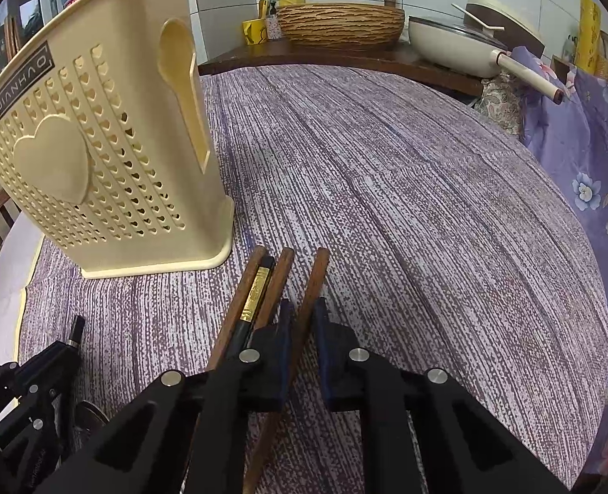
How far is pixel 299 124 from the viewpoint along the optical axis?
0.249 metres

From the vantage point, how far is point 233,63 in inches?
21.91

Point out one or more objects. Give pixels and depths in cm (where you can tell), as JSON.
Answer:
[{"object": "brown wooden chopstick", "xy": [316, 275], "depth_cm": 13.9}, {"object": "woven basket", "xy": [340, 20]}, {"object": "pale pan", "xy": [455, 42]}, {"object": "black gold-banded chopstick", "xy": [255, 292], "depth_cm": 13.1}]

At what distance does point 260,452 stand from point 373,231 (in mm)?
141

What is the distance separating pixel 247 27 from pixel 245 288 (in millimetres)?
992

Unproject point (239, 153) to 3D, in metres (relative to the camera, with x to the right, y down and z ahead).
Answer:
(-0.060, -0.086, 0.221)

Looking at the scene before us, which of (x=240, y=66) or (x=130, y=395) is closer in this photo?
(x=130, y=395)

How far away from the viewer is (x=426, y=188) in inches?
7.19

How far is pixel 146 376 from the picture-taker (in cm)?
10.7

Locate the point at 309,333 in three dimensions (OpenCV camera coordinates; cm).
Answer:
(0.3, 4.3, 12.3)

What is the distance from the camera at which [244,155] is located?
0.219 meters

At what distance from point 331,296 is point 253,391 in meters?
0.079

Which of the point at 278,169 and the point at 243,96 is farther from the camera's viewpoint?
the point at 243,96

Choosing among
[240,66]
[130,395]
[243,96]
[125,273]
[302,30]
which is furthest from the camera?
[240,66]

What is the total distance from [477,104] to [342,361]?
0.687 m

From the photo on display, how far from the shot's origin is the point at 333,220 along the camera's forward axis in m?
0.167

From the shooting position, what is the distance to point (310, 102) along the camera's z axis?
0.285 metres

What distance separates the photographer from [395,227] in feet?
0.529
